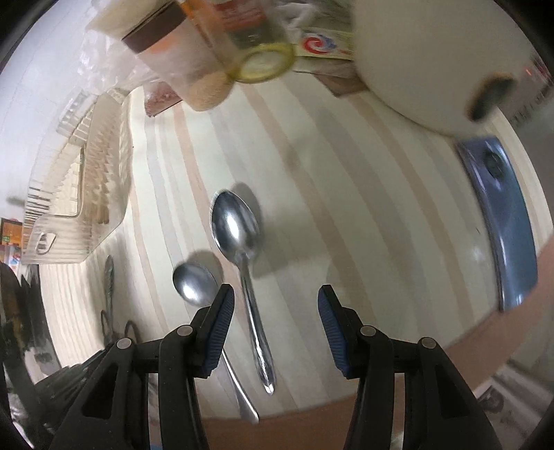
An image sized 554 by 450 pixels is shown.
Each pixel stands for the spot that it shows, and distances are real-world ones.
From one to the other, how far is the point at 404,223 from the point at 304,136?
10.2 cm

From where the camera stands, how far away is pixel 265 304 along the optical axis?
0.493 ft

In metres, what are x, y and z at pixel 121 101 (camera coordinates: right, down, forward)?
(-0.267, -0.232, 0.242)

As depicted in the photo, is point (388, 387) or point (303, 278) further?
point (303, 278)

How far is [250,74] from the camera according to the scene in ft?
0.573

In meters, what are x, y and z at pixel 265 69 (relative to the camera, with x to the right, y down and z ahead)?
(-0.010, -0.170, 0.170)

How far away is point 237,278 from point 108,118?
0.370 m

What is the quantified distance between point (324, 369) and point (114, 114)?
0.454 metres

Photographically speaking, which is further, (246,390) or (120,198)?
(120,198)

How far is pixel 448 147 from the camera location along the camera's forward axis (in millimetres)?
126

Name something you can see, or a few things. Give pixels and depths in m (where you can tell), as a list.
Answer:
- smaller spoon [194,286]: 0.147 m
- blue phone [506,225]
- large spoon [239,239]: 0.146 m
- clear ribbed tray [87,194]

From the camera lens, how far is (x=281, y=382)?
0.139 m

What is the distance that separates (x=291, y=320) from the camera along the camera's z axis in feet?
0.474

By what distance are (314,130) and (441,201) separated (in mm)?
116

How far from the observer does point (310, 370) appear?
13.6 centimetres

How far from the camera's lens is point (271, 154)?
16.3 centimetres

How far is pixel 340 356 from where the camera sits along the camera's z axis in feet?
0.229

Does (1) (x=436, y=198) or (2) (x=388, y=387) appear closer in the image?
(2) (x=388, y=387)
